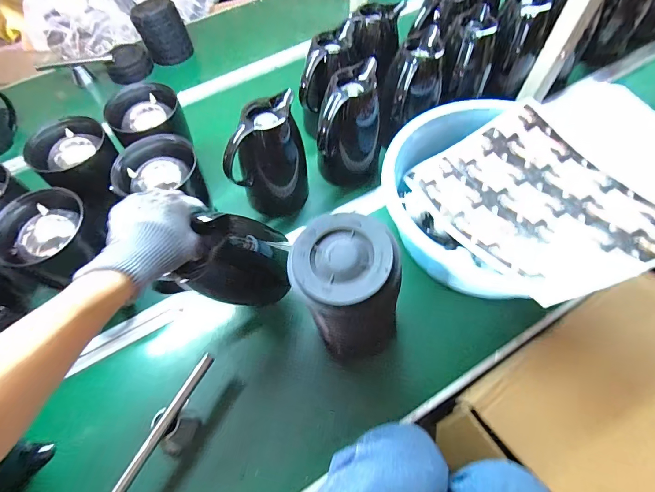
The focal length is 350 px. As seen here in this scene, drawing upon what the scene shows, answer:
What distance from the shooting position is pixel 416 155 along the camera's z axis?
0.660m

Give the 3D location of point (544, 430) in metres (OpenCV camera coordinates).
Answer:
(0.288, 0.249, 0.488)

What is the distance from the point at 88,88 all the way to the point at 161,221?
2.834 ft

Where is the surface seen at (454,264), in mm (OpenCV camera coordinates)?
(192, 30, 551)

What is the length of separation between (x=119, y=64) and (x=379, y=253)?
3.254 feet

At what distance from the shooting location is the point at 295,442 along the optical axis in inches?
19.58

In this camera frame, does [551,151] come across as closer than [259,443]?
No

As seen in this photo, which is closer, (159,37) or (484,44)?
(484,44)

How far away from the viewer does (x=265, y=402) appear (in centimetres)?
52.2

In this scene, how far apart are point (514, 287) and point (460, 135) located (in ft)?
1.053

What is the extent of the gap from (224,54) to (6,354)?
3.432 feet

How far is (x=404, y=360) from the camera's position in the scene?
0.545 metres

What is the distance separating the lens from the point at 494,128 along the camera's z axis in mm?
666

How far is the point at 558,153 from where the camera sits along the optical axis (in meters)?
0.623

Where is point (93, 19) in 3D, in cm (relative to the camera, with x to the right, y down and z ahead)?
(-95.9, -92.1, 137.4)

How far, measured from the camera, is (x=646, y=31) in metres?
0.998

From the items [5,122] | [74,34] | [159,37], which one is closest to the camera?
[5,122]

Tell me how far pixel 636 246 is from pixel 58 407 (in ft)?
2.807

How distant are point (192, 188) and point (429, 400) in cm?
49.7

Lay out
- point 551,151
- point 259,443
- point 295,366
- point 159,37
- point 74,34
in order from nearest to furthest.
1. point 259,443
2. point 295,366
3. point 551,151
4. point 159,37
5. point 74,34

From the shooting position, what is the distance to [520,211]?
1.913 feet

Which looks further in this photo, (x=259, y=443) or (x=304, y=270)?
(x=259, y=443)

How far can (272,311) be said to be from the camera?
1.966 ft
